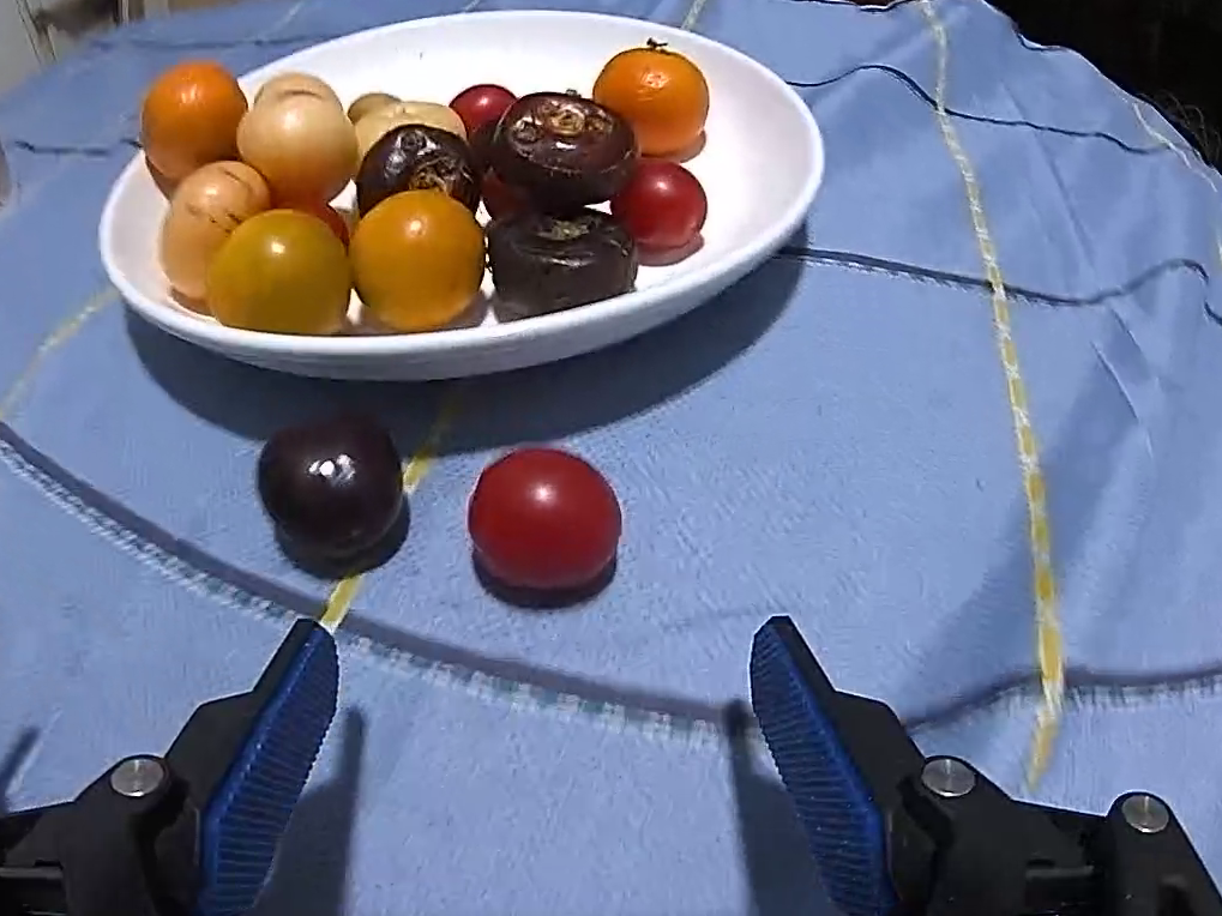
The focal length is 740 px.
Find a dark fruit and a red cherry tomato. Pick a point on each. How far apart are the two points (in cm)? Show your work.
Dark fruit: pixel (565, 151), depth ≈ 19.1 cm
Red cherry tomato: pixel (545, 519), depth ≈ 14.2 cm
Offset across the image ≈ 9.4 cm
Depth offset = 19.1 - 14.2 = 4.9 cm
Straight-line distance = √(offset across the image² + depth offset²) = √(9.4² + 4.9²) = 10.6 cm
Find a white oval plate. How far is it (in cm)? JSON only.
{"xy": [758, 167], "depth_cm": 24.3}
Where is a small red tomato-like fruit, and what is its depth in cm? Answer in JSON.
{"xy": [664, 205], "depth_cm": 20.7}
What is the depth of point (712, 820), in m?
0.124
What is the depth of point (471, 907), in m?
0.116
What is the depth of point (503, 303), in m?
0.206
